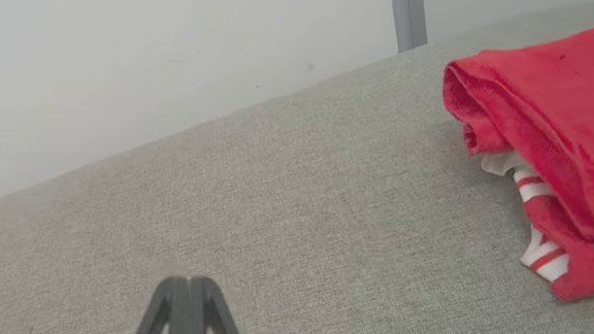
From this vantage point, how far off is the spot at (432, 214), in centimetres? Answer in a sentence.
The spot at (432, 214) lies at roughly 26.9 centimetres from the camera.
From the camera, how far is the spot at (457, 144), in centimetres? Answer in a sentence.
Relative to the camera, the spot at (457, 144) sits at a depth of 31.5 centimetres.
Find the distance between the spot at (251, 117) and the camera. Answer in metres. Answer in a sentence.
The spot at (251, 117) appears at a camera distance of 0.420 metres.
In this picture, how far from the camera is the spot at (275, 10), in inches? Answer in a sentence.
Looking through the camera, the spot at (275, 10) is about 23.1 inches away.
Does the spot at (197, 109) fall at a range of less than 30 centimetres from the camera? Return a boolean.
false
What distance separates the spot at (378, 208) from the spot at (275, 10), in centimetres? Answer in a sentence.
The distance separating the spot at (378, 208) and the spot at (275, 10) is roughly 37.2 centimetres.
